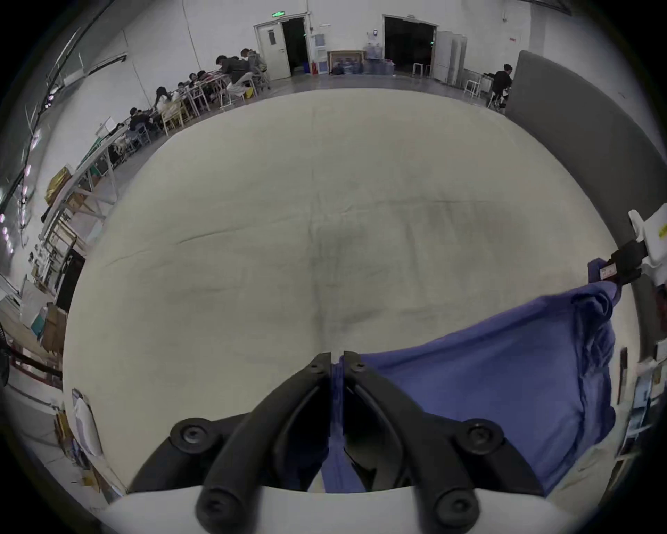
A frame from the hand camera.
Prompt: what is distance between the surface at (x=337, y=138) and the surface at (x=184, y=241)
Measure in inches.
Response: 15in.

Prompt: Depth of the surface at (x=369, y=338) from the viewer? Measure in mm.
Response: 188mm.

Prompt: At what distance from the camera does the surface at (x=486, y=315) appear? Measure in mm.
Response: 184mm.

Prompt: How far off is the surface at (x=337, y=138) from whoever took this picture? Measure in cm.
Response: 38cm.

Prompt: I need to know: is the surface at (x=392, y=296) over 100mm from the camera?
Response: Yes.

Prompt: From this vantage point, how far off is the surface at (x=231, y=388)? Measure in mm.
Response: 168mm.

